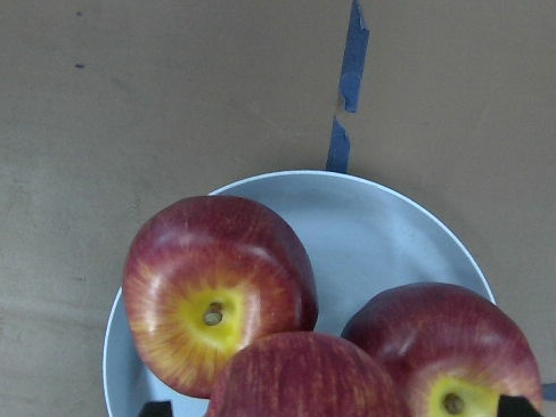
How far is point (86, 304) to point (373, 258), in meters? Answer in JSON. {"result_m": 0.138}
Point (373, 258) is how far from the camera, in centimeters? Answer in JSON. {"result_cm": 24.0}
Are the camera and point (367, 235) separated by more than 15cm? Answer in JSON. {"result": true}
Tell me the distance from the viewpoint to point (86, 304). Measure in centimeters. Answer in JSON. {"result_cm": 25.5}
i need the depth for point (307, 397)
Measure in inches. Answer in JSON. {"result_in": 5.1}
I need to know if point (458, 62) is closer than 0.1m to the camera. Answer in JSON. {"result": false}
